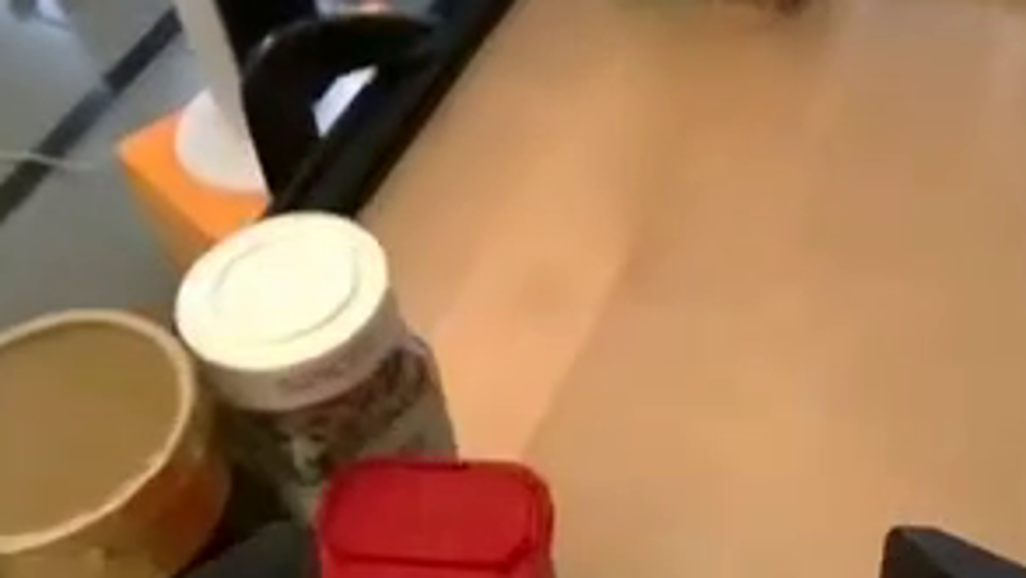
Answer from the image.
(1) If every pixel's y were replaced by height minus y, which side would the tan-brown-lidded jar at pixel 61,471 land on, right or left?
Solution: Left
(2) Would you need to add to the tan-brown-lidded jar at pixel 61,471's x-coordinate to reach the centre's x?
Solution: Yes
(3) To centre the white-lidded jar at pixel 295,331 by extending the frame, which side should I extend, right or left?
Solution: Left
